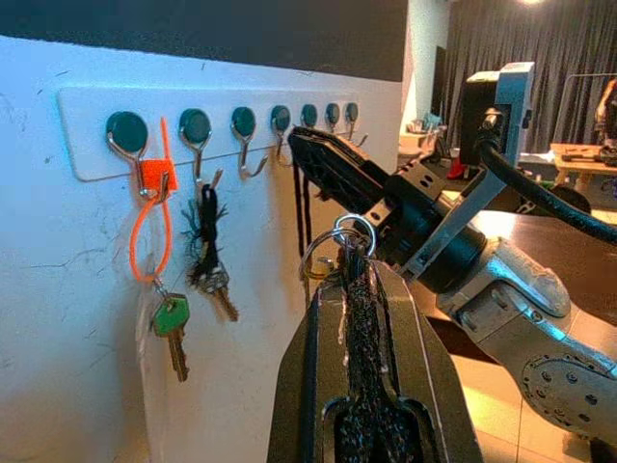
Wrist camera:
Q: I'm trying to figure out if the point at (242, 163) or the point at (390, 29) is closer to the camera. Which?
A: The point at (242, 163).
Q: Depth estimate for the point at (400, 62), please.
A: About 472 millimetres.
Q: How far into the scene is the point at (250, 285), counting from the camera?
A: I'd estimate 274 millimetres.
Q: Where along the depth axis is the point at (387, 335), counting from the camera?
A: 78 millimetres.
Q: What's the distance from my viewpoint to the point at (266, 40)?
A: 262 millimetres from the camera.
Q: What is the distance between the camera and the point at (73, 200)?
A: About 164 millimetres from the camera.
